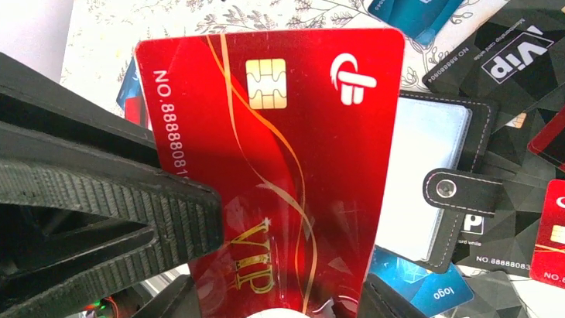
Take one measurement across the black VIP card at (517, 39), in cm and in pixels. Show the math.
Actual size ≈ 5.3 cm
Edges: (495, 14), (557, 86)
Size in the image = √((557 - 495)² + (86 - 14)²) = 95 px
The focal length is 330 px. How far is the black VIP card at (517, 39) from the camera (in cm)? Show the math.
Distance from the camera = focal length × actual size / size in the image = 330 × 5.3 / 95 = 18.4 cm
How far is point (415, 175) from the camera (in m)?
0.204
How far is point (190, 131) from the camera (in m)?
0.075
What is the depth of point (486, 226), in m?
0.189
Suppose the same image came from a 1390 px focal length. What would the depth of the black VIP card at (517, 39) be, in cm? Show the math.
Distance from the camera = focal length × actual size / size in the image = 1390 × 5.3 / 95 = 77.5 cm
